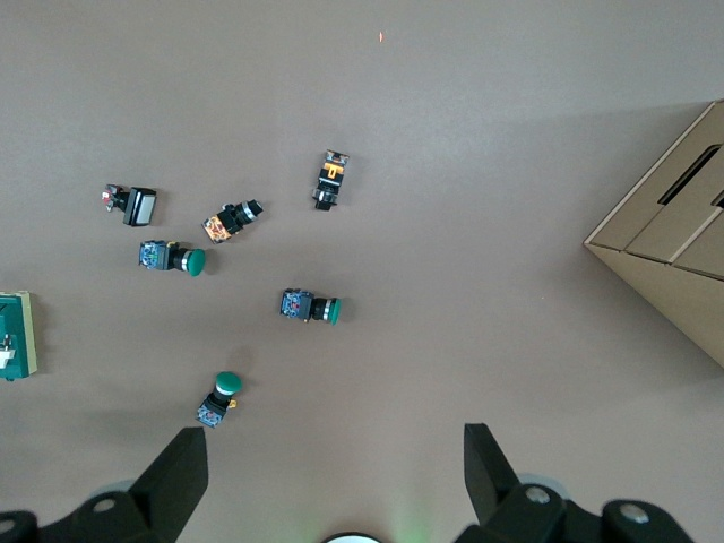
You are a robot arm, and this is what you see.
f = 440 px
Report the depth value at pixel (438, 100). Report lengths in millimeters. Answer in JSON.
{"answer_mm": 567}
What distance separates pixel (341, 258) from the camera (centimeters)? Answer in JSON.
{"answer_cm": 61.0}
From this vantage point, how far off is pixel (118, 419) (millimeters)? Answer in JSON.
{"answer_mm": 663}
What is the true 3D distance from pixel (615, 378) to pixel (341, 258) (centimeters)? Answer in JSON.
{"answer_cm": 44.6}
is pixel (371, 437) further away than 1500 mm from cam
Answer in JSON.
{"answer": false}
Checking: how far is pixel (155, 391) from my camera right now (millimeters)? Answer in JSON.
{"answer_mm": 653}
